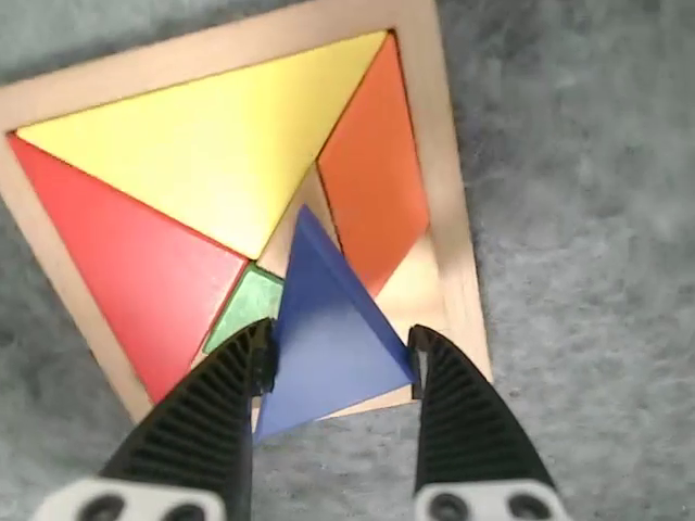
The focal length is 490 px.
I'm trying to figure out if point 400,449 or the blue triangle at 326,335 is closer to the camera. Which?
the blue triangle at 326,335
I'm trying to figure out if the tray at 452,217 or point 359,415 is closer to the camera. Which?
the tray at 452,217
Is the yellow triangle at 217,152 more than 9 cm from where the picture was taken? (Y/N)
Y
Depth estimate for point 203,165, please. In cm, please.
13.3 cm
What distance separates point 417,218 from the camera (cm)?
13.8 cm
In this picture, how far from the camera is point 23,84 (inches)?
5.0 in
